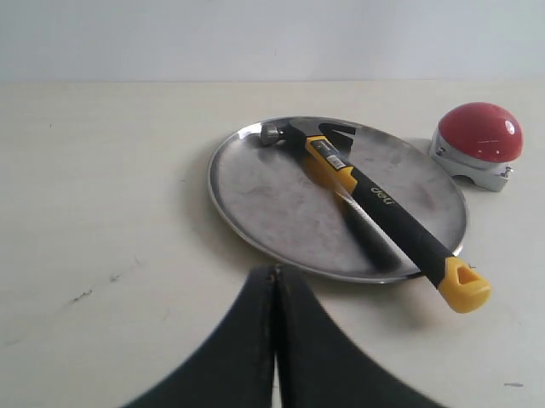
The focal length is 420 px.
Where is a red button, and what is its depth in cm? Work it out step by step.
Location: (481, 129)
Edges: (474, 157), (489, 103)
Size in the image = sqrt((489 - 474)^2 + (157 - 103)^2) = 56 px
Physical size ≈ 6.5 cm
Distance = focal length * physical size / size in the image = 420 * 6.5 / 56 = 48.8 cm
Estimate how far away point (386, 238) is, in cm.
38.2
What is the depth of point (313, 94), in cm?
61.3
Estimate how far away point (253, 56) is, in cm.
60.3
